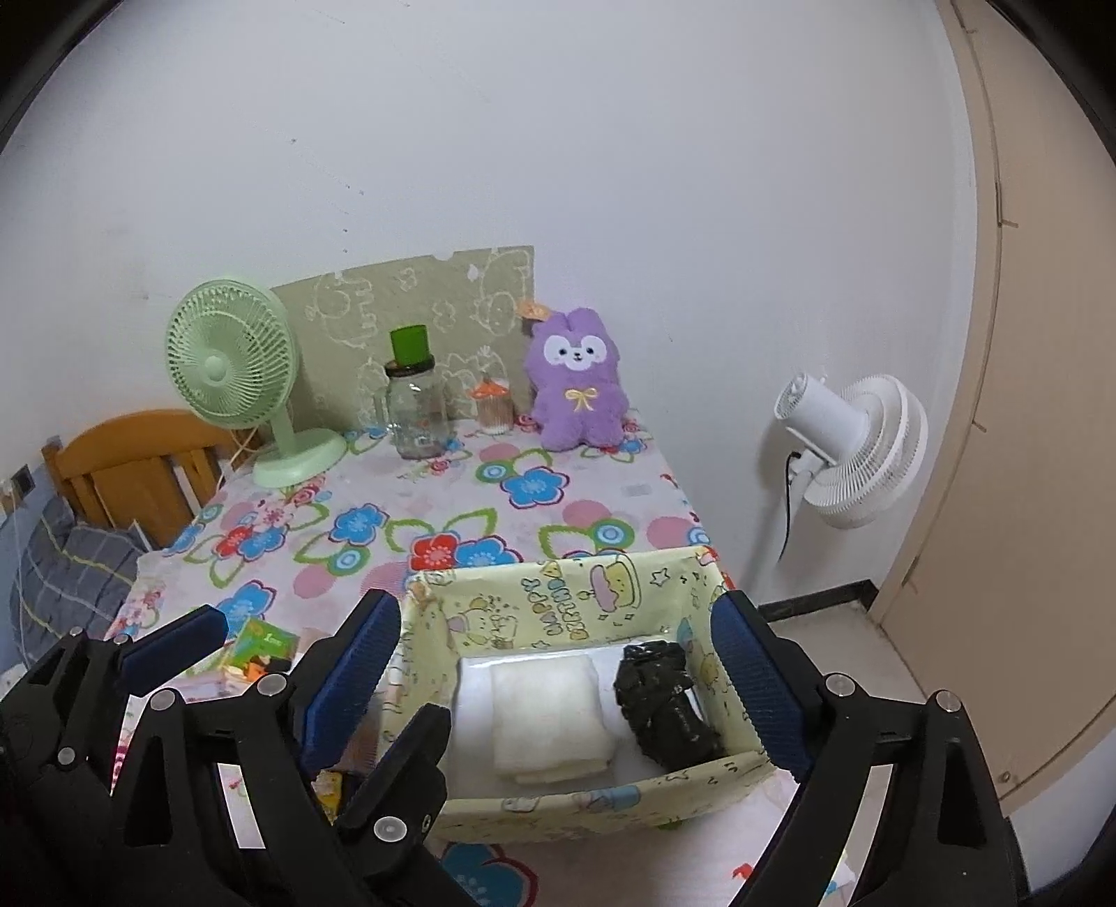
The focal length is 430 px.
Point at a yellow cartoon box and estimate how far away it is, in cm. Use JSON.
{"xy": [591, 603], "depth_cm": 27.6}
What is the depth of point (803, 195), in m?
0.543
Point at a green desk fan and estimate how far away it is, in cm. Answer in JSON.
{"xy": [230, 341], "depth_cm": 39.5}
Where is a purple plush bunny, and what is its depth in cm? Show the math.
Position in the image: (571, 360)
Edge pixels: (535, 385), (617, 374)
Size in pixels = √((617 − 535)² + (385 − 374)²) = 83 px
Physical size ≈ 11.9 cm
Distance = focal length × physical size / size in pixels = 430 × 11.9 / 83 = 61.7 cm
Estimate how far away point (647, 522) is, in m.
0.455
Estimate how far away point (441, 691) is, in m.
0.243
